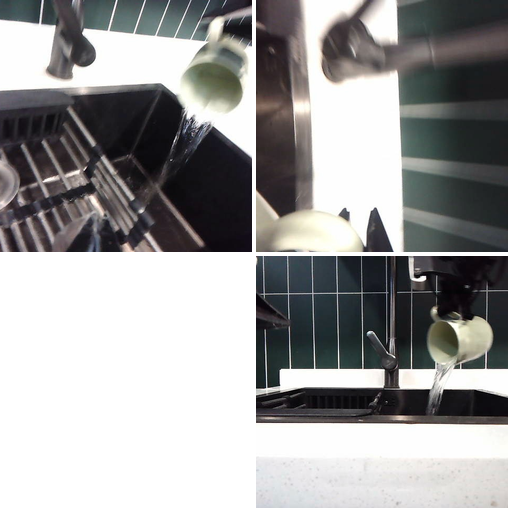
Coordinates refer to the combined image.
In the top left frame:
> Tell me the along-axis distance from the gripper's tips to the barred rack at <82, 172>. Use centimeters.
That'd be 21.6 cm.
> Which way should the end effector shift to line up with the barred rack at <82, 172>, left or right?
Confirmed: left.
